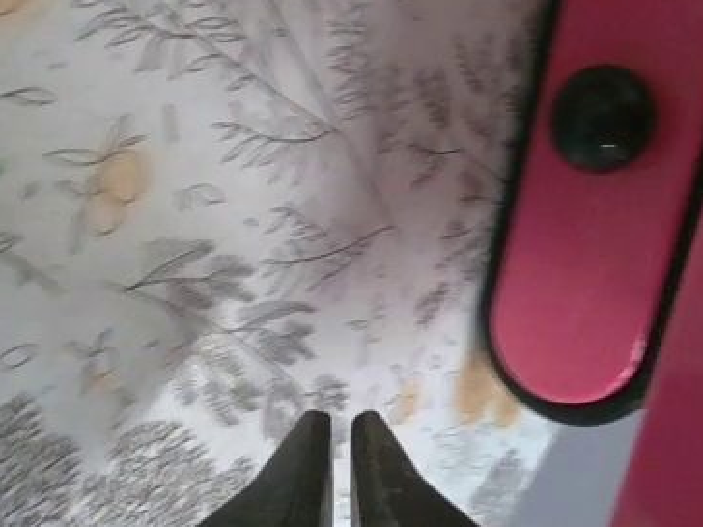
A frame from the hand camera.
Checking: how far is the surface at <78, 439> from my camera right now? A rough figure will do. Spell it out.
=> Sixteen centimetres
Checking: how far is the surface at <321, 300> from my camera right now? A rough figure will do. Spell it out.
=> Twenty-two centimetres
Checking: how far is the surface at <545, 439> from my camera right now? A rough figure will do. Spell it out.
=> Forty centimetres
Checking: how far is the surface at <566, 518> from my camera right now? A rough figure will do. Spell it out.
=> Forty-six centimetres
Checking: how far is the surface at <337, 248> from my camera right now? A rough figure will do. Spell it out.
=> Twenty-one centimetres
Checking: how far is the surface at <447, 112> from my camera right now? A rough figure will do. Spell it out.
=> Twenty-four centimetres
Along the viewing direction, how far away is the surface at <420, 151>? A rough figure will do. Spell it out.
=> Twenty-three centimetres
